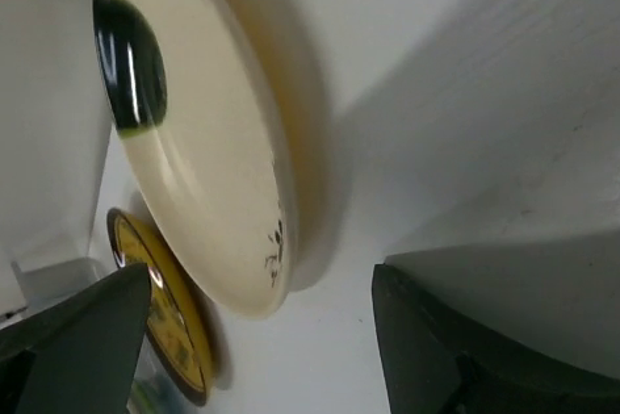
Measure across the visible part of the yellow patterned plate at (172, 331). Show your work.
Real span: about 13.5 cm
Edges: (125, 213), (206, 400)
Span in pixels = sqrt((206 - 125)^2 + (400 - 213)^2) = 204 px
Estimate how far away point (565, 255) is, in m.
0.097
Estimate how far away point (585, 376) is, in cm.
7.2
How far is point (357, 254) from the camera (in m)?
0.155
